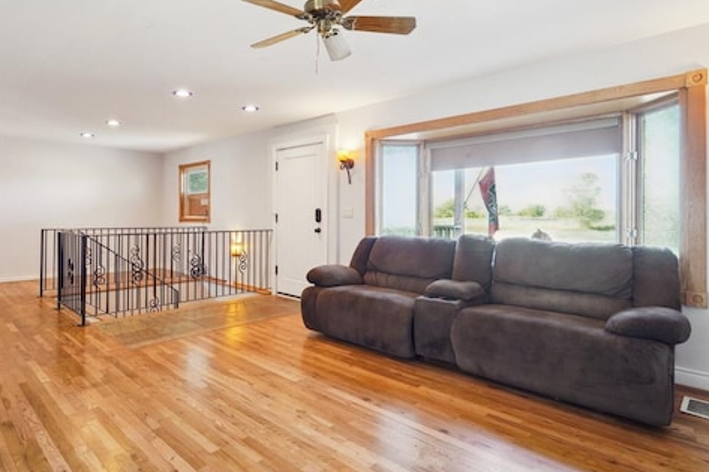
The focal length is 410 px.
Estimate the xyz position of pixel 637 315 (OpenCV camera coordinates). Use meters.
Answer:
(1.58, 0.44, 2.55)

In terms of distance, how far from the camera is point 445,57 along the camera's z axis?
3283 millimetres

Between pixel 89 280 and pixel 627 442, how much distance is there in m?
6.81

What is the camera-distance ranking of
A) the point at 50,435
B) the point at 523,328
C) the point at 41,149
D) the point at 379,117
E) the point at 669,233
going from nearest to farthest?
the point at 50,435
the point at 523,328
the point at 669,233
the point at 379,117
the point at 41,149

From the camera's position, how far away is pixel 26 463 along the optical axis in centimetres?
175

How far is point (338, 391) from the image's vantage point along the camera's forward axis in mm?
2724

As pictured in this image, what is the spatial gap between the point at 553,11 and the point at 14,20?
3.38m

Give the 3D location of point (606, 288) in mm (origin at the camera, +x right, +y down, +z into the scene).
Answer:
(1706, 349, 3072)

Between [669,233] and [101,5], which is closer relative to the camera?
[101,5]

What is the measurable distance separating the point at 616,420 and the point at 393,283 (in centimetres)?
188

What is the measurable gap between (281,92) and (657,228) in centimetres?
344

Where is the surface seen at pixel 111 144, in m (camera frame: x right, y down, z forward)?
(-4.47, -1.68, 6.87)

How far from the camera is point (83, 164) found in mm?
6870

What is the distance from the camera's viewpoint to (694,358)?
3.08 m

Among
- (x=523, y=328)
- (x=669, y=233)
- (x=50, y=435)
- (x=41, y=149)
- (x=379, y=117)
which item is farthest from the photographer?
(x=41, y=149)

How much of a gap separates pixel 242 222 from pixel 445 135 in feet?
11.6

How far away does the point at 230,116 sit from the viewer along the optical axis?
495 centimetres

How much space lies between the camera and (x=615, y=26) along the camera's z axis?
2.89m

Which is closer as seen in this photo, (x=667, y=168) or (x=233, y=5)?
(x=233, y=5)

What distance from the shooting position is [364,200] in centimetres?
470

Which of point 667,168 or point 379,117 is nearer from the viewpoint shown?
point 667,168

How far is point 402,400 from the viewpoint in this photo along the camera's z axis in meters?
2.65

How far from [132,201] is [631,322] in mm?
8019
